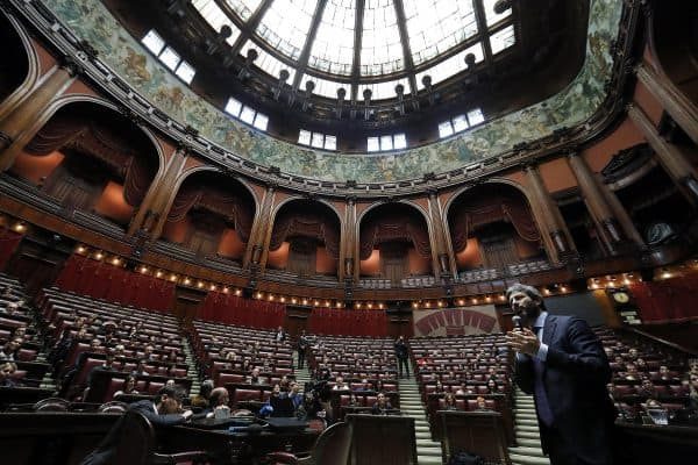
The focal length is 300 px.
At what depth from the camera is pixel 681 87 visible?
9.10 m

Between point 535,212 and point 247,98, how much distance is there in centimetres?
1814

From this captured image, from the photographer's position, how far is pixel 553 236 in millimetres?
13680

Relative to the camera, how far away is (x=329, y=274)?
19.0 meters

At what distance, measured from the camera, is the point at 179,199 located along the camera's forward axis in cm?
1534

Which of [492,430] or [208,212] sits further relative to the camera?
[208,212]

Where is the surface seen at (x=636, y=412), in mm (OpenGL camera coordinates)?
(4389, -2740, -4504)

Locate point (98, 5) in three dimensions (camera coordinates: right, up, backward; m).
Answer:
(-10.90, 9.89, -12.84)

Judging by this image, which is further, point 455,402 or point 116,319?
point 116,319

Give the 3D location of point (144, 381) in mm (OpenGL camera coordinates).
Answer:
(-3515, -2573, -5086)

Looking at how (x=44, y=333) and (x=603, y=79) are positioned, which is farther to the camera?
(x=603, y=79)

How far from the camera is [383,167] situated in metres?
19.8

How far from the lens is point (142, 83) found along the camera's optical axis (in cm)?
1407

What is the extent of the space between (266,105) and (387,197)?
10.1m

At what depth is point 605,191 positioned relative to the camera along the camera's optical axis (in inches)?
512

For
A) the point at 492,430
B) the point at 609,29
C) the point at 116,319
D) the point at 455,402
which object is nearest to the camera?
the point at 492,430

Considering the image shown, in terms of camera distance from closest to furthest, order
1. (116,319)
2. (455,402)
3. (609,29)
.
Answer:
(455,402)
(116,319)
(609,29)

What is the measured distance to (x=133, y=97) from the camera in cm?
1348

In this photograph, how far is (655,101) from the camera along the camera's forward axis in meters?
10.2

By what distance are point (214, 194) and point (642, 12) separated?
754 inches

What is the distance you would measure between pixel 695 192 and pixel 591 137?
594cm

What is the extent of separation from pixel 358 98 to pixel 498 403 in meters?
20.7

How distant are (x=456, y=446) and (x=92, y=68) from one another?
17.6 meters
